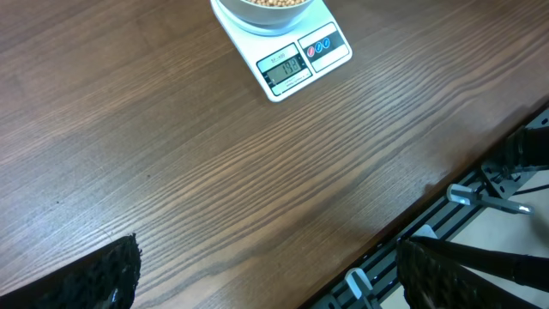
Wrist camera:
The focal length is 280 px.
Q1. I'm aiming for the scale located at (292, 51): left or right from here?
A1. right

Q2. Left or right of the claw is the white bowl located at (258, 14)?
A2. left

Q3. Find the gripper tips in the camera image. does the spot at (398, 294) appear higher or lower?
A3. lower

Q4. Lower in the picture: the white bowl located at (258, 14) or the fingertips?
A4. the fingertips

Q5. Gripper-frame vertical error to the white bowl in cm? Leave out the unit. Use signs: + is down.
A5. -7.8

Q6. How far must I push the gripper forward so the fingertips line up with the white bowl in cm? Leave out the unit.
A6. 29.1

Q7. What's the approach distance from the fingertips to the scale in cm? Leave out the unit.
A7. 35.1

